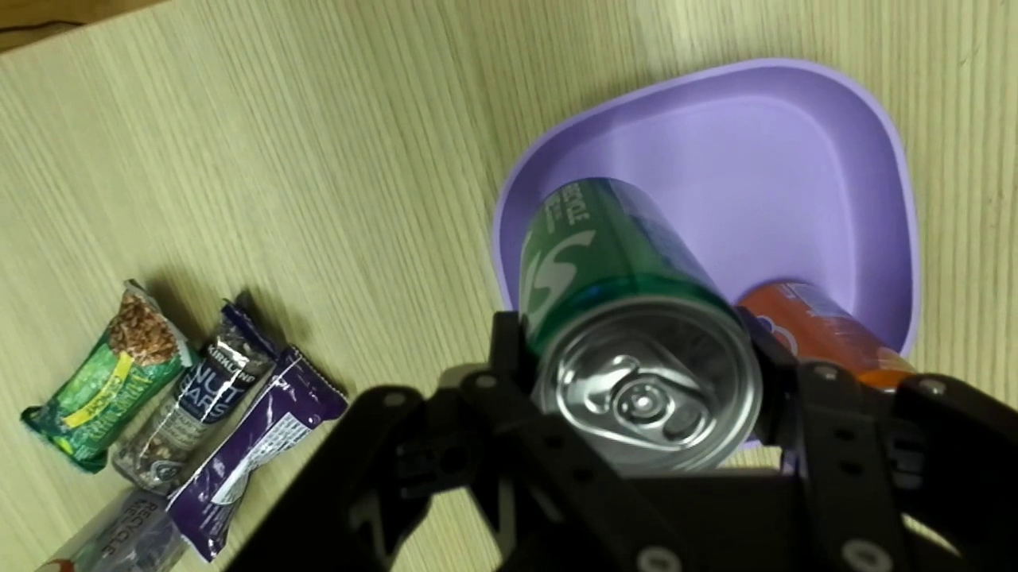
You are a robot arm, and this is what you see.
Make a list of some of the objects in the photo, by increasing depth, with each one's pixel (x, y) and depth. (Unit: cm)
1. orange soda can: [801, 316], 25.4 cm
2. purple plate: [767, 170], 28.0 cm
3. green snack bar: [140, 351], 31.4 cm
4. nut bar: [238, 356], 31.7 cm
5. purple snack bar: [296, 398], 32.5 cm

